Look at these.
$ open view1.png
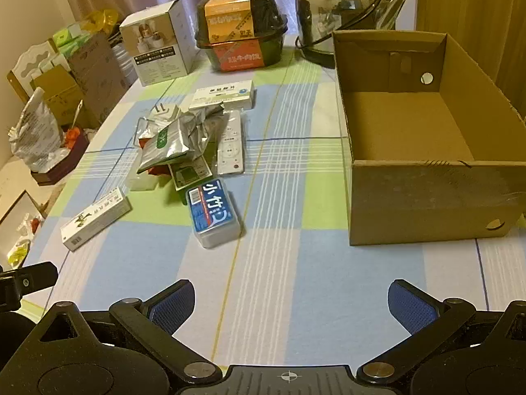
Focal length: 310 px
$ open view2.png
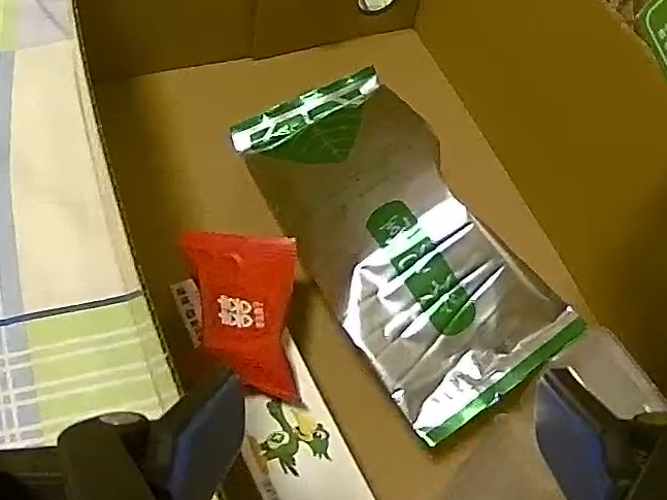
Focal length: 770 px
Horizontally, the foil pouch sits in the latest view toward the right.
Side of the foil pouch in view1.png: left.
